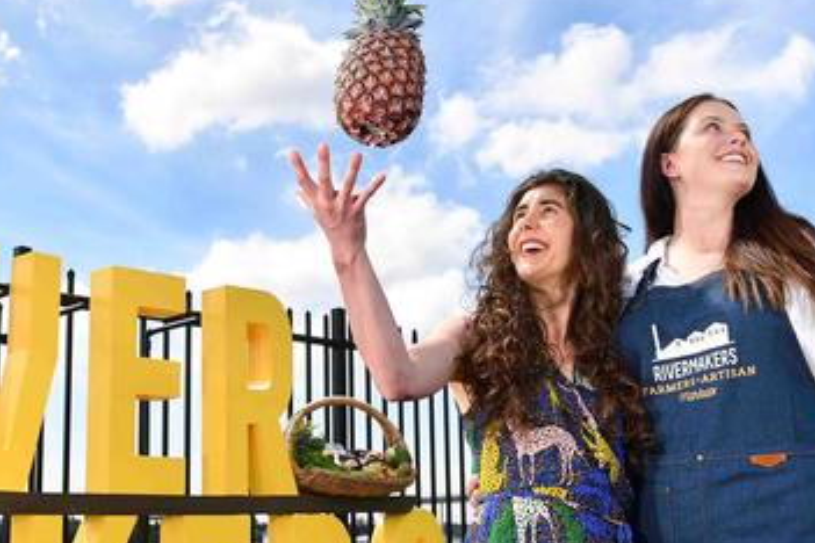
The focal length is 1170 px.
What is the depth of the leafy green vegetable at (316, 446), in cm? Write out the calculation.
Endpoints: (307, 419), (307, 467)
True size ≈ 25.6 cm
Size in the image = 467 − 419 = 48 px
Depth = focal length × true size ÷ size in the image = 1170 × 25.6 ÷ 48 = 624.0 cm
